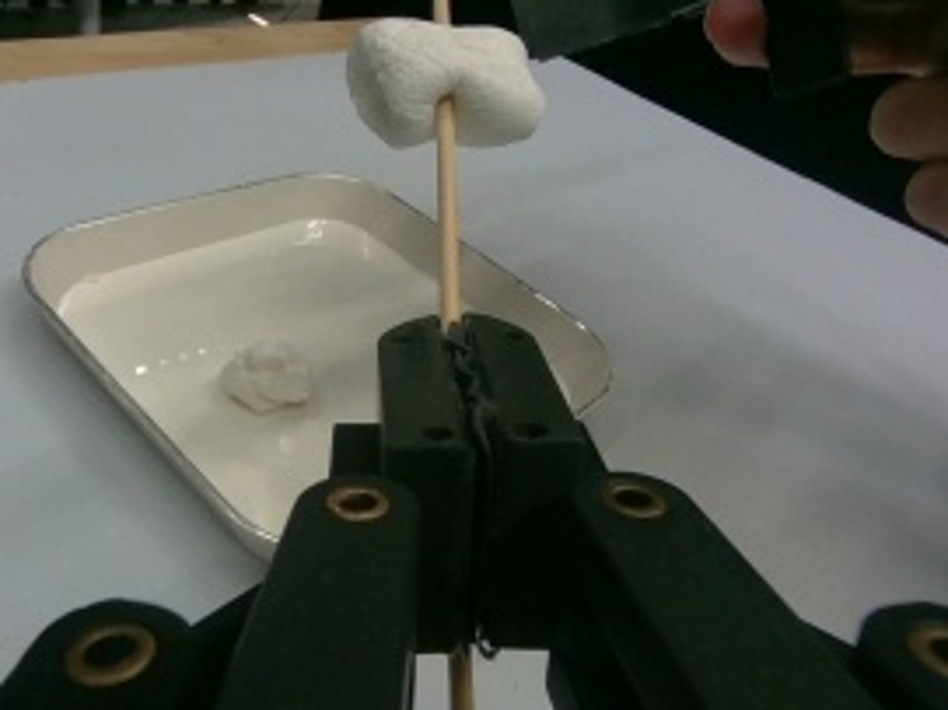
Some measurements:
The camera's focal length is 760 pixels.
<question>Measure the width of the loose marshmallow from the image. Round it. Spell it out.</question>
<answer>Three centimetres</answer>
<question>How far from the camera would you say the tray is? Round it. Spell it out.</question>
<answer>Twenty-seven centimetres</answer>
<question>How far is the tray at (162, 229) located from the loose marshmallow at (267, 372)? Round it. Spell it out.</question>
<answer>Eight centimetres</answer>
